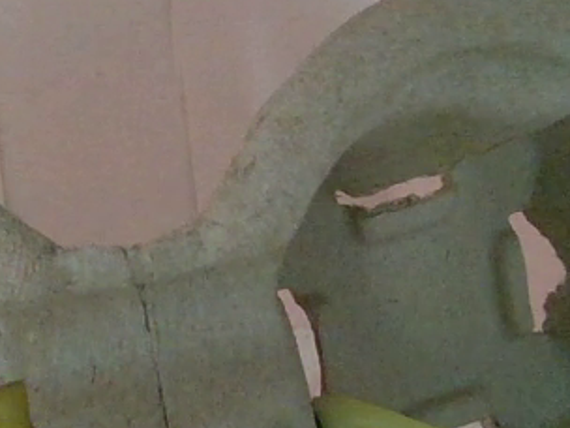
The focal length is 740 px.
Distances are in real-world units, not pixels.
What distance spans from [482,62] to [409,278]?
4.5cm

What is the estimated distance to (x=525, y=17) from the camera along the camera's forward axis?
83mm

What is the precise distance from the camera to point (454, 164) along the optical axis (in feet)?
0.38

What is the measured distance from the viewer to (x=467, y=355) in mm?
126

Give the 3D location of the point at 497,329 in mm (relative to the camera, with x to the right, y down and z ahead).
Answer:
(34, 18, 128)

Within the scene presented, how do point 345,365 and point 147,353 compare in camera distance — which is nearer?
point 147,353

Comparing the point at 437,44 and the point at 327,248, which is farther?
the point at 327,248

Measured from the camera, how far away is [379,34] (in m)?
0.08

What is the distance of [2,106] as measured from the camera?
0.22 meters

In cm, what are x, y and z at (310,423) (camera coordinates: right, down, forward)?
(0.2, 2.0, 7.5)

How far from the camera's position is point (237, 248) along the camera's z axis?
0.07 metres

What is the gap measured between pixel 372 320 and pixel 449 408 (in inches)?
0.82

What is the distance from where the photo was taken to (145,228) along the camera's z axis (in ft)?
0.80

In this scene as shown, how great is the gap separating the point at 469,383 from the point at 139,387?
73mm

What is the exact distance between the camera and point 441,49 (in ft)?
0.26
